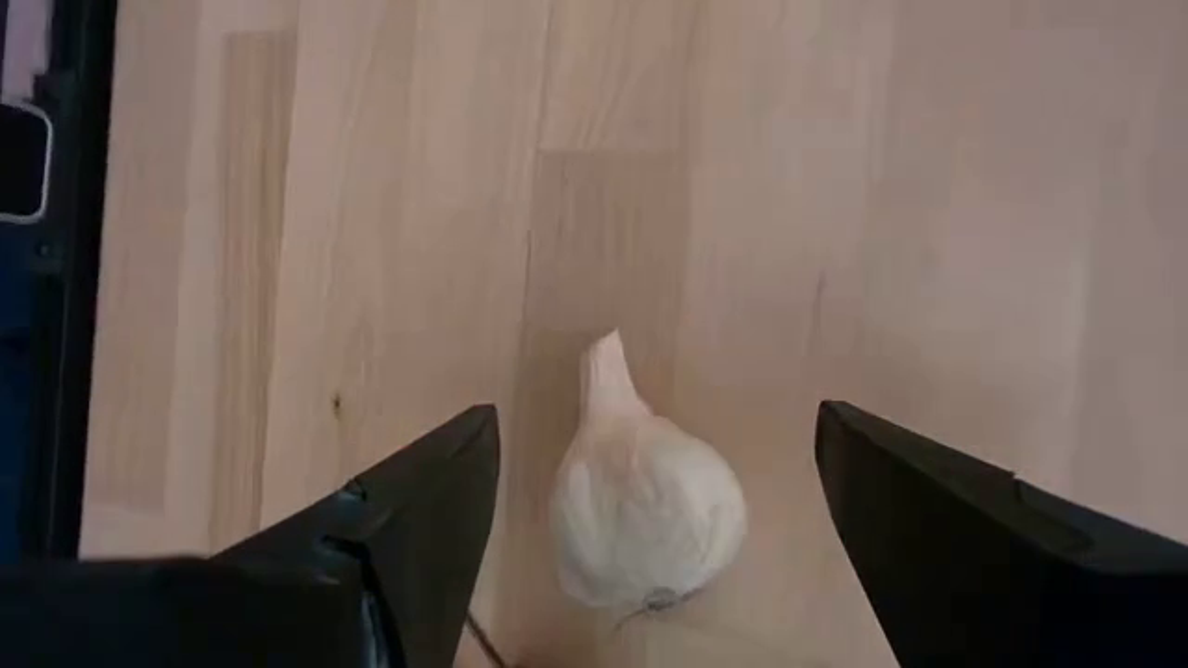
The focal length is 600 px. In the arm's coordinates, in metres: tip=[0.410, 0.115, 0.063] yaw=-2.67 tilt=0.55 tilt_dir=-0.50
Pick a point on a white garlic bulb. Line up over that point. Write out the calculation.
White garlic bulb: pixel (650, 507)
Spot straight below the gripper: (687, 425)
Error right in the image ≈ -0.006 m
Error up in the image ≈ -0.016 m
Image right, in the arm's axes = (cos(yaw), sin(yaw)) = (cos(-2.67), sin(-2.67)) = (-0.891, -0.454)
Image up, in the arm's axes = (-sin(yaw), cos(yaw)) = (0.454, -0.891)
Move = error right × image right + error up × image up = -0.006 × (-0.891, -0.454) + (-0.016) × (0.454, -0.891) = (-0.002, 0.017) m
Goal = tip + move = (0.410, 0.115) + (-0.002, 0.017) = (0.408, 0.132) m
Distance to move = √((-0.002)² + 0.017²) = 0.017 m
Lined up before the move (within 0.02 m)? 0.017 < 0.02, so yes
